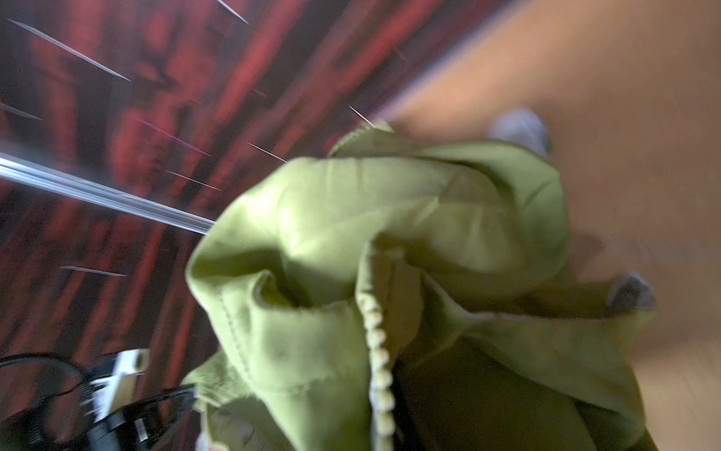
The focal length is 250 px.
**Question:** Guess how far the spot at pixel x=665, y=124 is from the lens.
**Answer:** Depth: 20.8 cm.

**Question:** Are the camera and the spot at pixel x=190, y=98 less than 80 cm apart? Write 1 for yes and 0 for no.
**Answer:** 1

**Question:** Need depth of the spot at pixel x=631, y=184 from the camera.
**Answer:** Looks like 21.3 cm.

